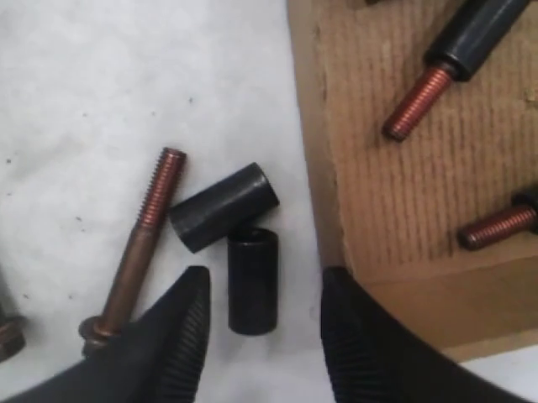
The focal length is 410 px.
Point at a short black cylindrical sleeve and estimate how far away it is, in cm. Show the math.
Location: (253, 281)
Edges: (253, 227), (253, 335)
Apparent size = 335 − 227 = 108 px
Physical size ≈ 3.8 cm
Distance from the camera = focal length × physical size / apparent size = 410 × 3.8 / 108 = 14.4 cm
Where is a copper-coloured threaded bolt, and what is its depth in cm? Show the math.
Location: (139, 243)
Edges: (92, 349), (184, 152)
Apparent size = √((184 − 92)² + (349 − 152)²) = 217 px
Physical size ≈ 7.1 cm
Distance from the camera = focal length × physical size / apparent size = 410 × 7.1 / 217 = 13.4 cm
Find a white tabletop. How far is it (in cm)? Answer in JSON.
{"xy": [85, 84], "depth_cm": 13.7}
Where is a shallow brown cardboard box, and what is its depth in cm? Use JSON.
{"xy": [307, 126], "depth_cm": 14.2}
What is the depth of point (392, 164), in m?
0.157
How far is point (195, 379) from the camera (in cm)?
9.9
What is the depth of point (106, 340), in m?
0.138
